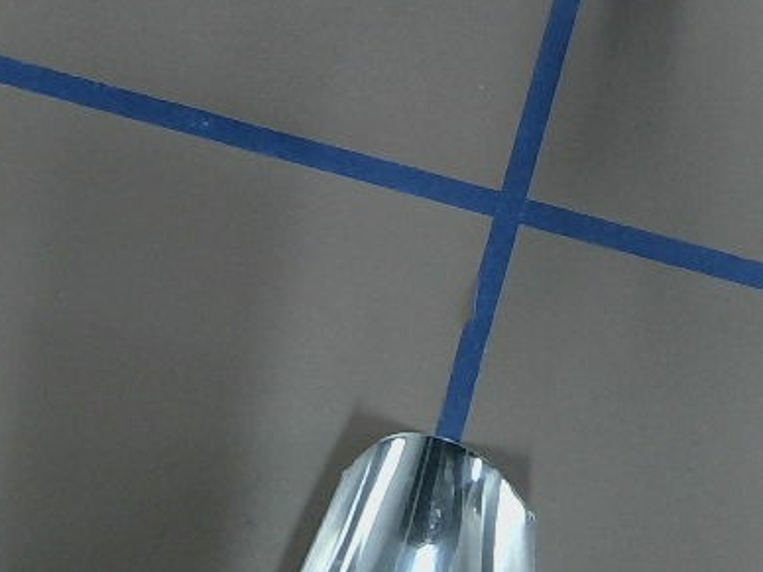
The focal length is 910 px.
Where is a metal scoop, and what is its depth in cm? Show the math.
Location: (419, 565)
Edge pixels: (313, 542), (533, 542)
Apparent span = 533 - 313 = 220 px
Real span: about 7.9 cm
Depth = focal length * real span / apparent span = 910 * 7.9 / 220 = 32.7 cm
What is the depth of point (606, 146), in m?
0.341
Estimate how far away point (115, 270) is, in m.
0.336
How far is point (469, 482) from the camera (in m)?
0.324
